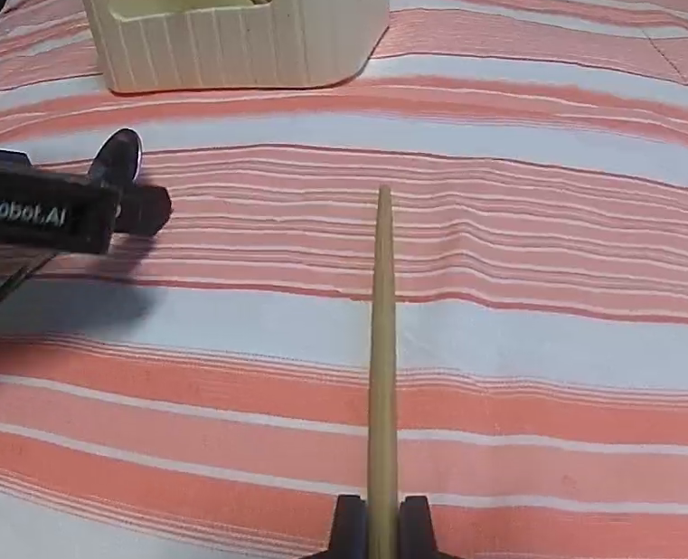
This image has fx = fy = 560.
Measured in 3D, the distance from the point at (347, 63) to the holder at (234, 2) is 6.8 cm.
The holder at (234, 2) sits 25.2 cm from the camera.
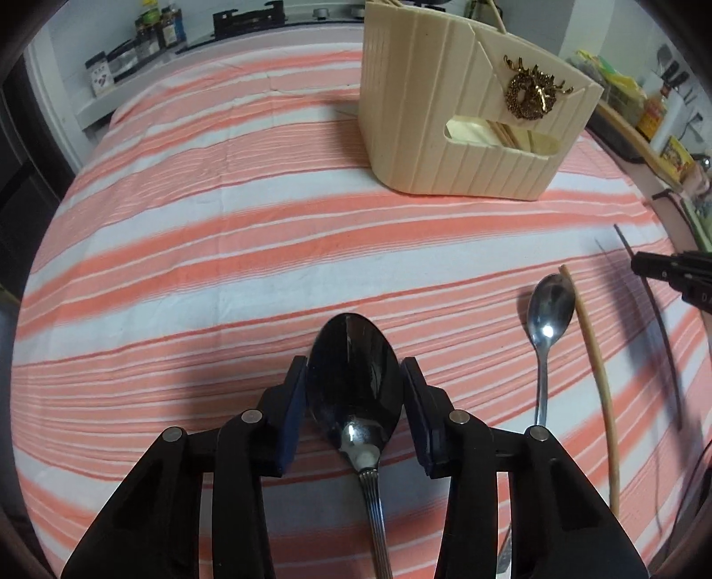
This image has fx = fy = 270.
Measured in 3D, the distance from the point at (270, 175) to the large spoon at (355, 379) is 16.1 cm.
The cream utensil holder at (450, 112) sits 12.1 cm from the camera.
